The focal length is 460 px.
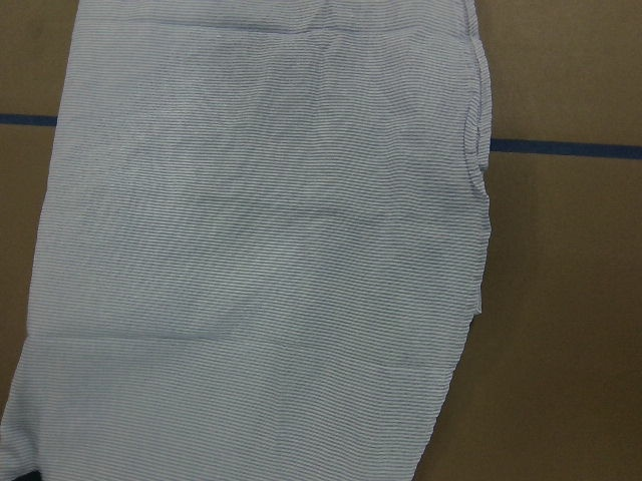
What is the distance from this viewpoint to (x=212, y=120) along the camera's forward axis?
0.387 m

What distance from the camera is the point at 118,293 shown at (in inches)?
14.87

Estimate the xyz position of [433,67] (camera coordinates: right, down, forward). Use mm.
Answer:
(85, -132, 356)

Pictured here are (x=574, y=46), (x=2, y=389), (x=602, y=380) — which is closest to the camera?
(x=602, y=380)

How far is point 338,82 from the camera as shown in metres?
0.372

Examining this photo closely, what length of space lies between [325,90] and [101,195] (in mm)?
210

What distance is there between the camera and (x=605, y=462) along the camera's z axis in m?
0.314

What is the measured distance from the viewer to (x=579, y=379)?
32.2 cm

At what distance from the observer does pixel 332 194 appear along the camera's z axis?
1.177 feet

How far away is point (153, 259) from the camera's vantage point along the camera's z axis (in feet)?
1.245

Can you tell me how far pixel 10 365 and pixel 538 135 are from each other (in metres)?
0.467

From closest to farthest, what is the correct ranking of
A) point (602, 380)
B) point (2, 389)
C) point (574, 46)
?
point (602, 380), point (574, 46), point (2, 389)

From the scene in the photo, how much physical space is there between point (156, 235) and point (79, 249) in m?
0.072

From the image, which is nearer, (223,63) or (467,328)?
(467,328)

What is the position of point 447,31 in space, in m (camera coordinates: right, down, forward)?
(0.097, -0.161, 0.359)

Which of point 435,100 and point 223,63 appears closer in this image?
point 435,100

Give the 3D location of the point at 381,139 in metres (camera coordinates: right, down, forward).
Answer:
(0.046, -0.077, 0.358)

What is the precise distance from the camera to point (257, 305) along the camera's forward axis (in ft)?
1.177

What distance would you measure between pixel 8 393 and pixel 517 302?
0.420 m

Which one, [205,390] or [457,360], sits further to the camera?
[205,390]

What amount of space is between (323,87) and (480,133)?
128 millimetres

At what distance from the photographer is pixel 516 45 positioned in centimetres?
35.1

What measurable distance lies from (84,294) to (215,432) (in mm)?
156
